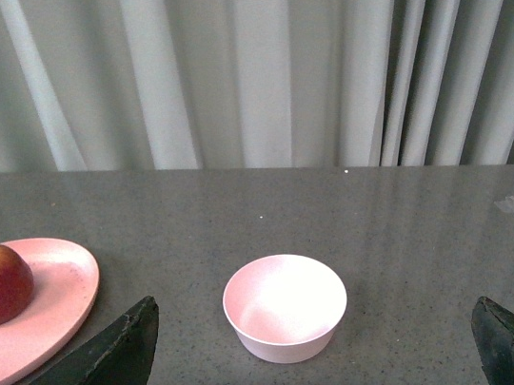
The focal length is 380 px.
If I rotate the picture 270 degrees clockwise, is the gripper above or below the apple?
above
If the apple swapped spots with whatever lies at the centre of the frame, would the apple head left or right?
right
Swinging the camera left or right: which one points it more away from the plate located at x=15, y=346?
right
